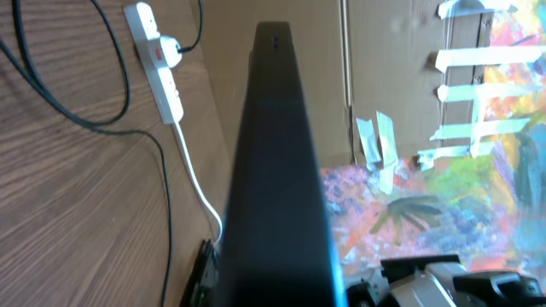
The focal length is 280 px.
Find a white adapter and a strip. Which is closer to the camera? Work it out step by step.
White adapter: at (158, 47), depth ≈ 45.2 cm
Strip: at (507, 126), depth ≈ 94.8 cm
Depths: 45.2 < 94.8
Closer: white adapter
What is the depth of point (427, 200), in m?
1.063
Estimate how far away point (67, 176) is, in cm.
29.0
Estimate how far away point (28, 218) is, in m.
0.242
